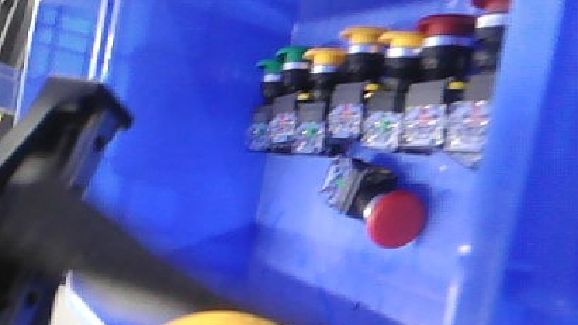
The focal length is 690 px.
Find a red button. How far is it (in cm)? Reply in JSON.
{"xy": [395, 214], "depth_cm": 42.1}
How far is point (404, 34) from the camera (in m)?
0.423
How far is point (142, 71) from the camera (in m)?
0.562
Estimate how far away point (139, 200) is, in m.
0.575
